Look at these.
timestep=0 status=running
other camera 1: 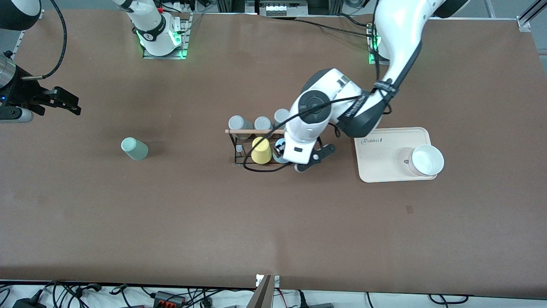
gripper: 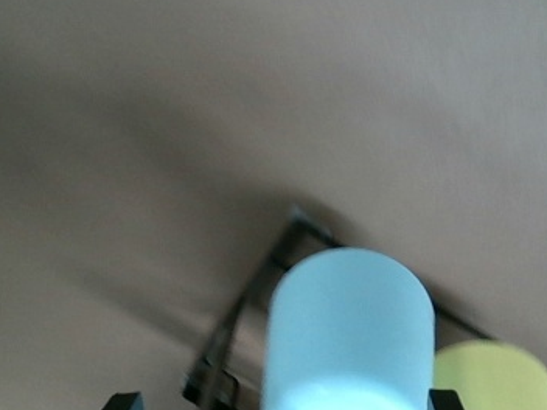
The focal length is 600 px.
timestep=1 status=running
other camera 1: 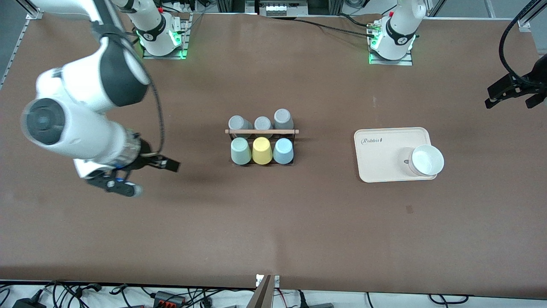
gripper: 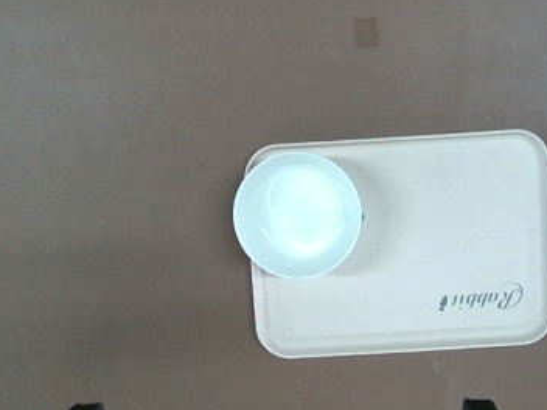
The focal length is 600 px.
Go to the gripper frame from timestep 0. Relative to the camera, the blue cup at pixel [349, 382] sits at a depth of 20.6 centimeters.
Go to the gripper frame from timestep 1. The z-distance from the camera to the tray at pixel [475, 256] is 59.8 centimeters.
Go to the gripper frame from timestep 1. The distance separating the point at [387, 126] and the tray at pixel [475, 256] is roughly 16.0 centimeters.
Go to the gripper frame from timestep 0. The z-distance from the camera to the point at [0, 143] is 34.8 centimeters.
